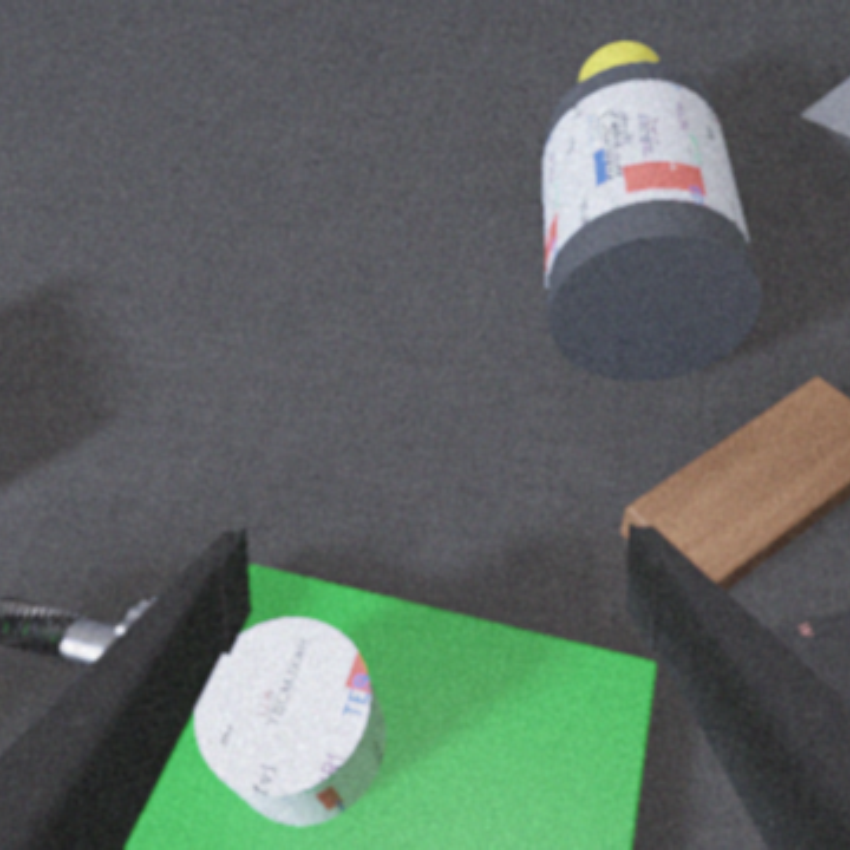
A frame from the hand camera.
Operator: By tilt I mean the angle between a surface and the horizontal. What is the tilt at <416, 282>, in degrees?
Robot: 0 deg
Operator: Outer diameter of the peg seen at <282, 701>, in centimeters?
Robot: 3.6 centimeters
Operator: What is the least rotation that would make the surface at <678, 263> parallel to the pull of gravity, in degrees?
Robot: 0 deg
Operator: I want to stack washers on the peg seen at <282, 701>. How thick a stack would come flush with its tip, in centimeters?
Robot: 2.7 centimeters
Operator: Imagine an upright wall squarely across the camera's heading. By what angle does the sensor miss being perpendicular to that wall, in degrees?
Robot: 38 deg
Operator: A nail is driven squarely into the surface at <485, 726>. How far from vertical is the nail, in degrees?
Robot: 0 deg
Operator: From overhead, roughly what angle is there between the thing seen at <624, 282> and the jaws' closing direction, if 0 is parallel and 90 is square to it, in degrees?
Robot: 85 deg
